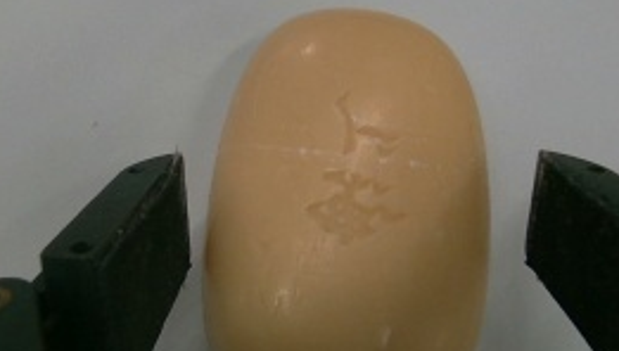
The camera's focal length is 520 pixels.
- Which is the more faraway one, the spot at pixel 361,72 or the spot at pixel 228,72? Answer in JSON.
- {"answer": "spot at pixel 228,72"}
- Find a peach soap bar. Give the pixel, then the depth in inches. Answer in JSON.
- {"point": [347, 217], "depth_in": 3.9}
